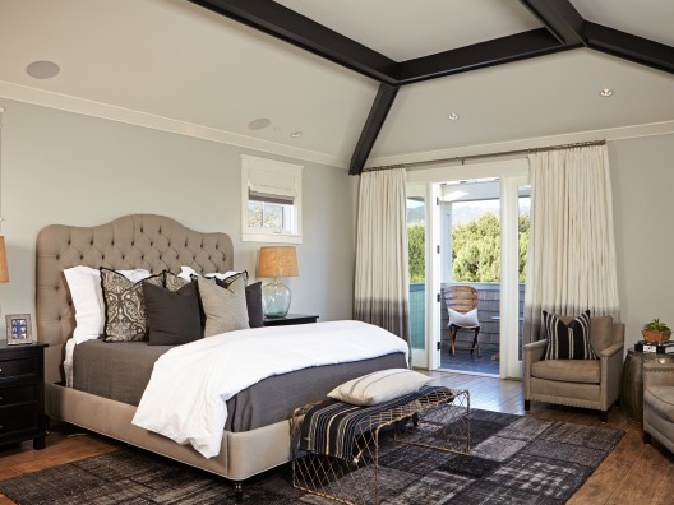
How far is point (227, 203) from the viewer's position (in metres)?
6.02

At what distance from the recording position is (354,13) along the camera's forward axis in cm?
459

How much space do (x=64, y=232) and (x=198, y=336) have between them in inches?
54.2

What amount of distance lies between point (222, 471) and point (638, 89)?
4.62m

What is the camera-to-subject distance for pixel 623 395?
5064 mm

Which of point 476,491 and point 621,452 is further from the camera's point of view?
point 621,452

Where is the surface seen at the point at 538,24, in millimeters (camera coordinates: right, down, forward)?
(1569, -1781, 4766)

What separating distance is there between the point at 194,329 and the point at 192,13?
2241 millimetres

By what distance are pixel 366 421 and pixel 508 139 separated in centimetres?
427

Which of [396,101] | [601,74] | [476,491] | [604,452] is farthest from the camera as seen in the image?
[396,101]

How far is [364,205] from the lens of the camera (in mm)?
7466

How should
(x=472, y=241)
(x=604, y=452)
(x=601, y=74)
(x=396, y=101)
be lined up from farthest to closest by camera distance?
(x=472, y=241) → (x=396, y=101) → (x=601, y=74) → (x=604, y=452)

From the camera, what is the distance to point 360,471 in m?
3.56

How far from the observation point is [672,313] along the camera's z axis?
560 centimetres

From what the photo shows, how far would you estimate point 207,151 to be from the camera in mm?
5824

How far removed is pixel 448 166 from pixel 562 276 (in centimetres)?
182

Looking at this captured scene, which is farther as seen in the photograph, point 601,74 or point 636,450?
point 601,74

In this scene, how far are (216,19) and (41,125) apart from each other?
1.55m

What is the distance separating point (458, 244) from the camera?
9.34 meters

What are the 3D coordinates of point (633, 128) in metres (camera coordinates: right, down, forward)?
(2.78, -1.17, 5.75)

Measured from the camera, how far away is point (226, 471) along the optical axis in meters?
3.11

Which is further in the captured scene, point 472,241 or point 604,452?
point 472,241

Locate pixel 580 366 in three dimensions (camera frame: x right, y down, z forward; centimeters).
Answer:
(197, 93, 495)
